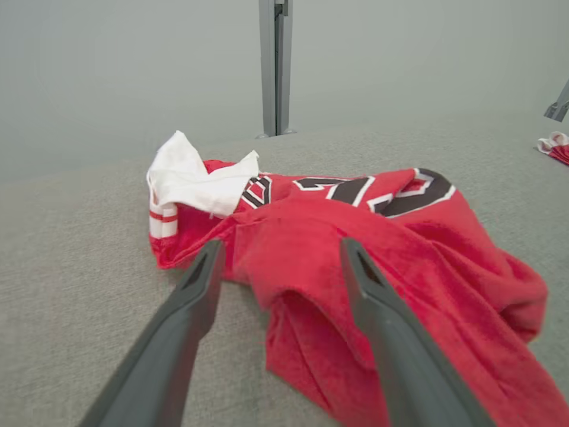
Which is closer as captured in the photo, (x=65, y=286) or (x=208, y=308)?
(x=208, y=308)

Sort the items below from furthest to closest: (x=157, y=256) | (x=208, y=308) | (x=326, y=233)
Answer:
(x=157, y=256), (x=326, y=233), (x=208, y=308)

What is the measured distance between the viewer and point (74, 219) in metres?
0.246

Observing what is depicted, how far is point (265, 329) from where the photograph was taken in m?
0.167

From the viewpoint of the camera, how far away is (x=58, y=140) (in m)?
0.543

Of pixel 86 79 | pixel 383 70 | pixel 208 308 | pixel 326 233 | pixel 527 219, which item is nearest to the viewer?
pixel 208 308

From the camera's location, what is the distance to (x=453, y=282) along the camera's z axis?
0.377 feet

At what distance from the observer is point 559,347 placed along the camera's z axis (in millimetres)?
164

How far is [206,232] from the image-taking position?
0.628 ft

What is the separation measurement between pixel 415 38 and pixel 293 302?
2.474ft

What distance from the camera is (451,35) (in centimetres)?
68.7

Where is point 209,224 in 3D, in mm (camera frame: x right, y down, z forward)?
(-50, 7, 193)

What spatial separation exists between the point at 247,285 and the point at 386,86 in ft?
2.301

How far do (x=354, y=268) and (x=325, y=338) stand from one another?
0.059 metres

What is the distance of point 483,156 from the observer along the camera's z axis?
0.344 meters

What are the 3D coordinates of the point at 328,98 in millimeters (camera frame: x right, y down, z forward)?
(105, -274, 698)

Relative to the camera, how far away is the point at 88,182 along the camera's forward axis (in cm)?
30.0

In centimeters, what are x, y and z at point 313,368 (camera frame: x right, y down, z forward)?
(1.4, 7.3, 13.2)

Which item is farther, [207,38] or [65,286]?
[207,38]

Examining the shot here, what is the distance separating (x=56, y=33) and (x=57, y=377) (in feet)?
1.773

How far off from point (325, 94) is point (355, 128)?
1.038 ft

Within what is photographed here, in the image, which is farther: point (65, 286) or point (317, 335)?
point (65, 286)
